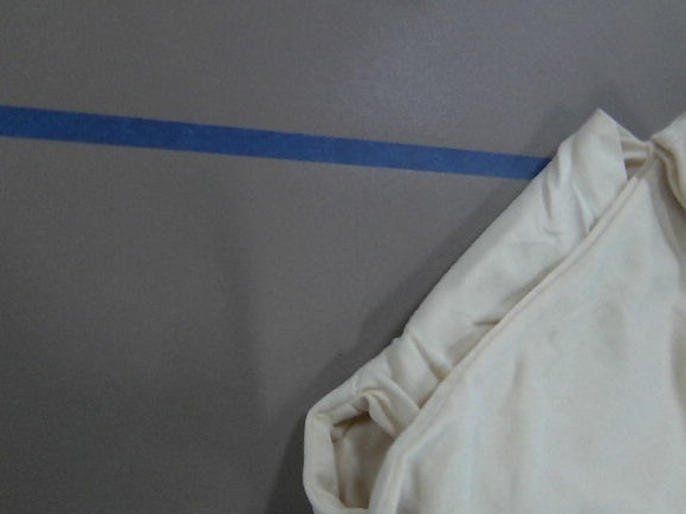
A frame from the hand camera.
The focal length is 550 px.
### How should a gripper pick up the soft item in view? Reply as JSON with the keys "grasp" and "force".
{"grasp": "pinch a raised edge or fold", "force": "gentle"}

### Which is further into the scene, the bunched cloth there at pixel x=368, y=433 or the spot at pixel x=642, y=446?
The spot at pixel x=642, y=446

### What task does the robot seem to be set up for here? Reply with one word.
Folding

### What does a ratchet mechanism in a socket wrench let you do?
Turn a fastener without repositioning the wrench

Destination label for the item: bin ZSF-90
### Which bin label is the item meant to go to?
Bin ZSF-90

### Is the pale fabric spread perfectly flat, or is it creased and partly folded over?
Creased and partly folded over

